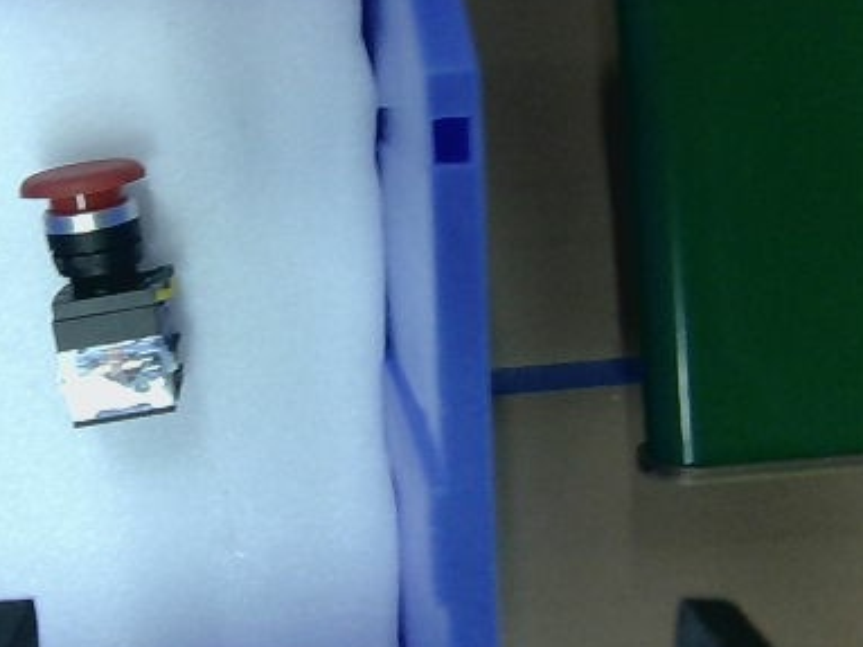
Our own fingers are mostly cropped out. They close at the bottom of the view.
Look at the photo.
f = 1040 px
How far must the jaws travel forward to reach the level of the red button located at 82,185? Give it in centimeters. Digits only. 14.9
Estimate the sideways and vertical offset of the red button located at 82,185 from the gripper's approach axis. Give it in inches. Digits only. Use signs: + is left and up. 2.8, 2.3
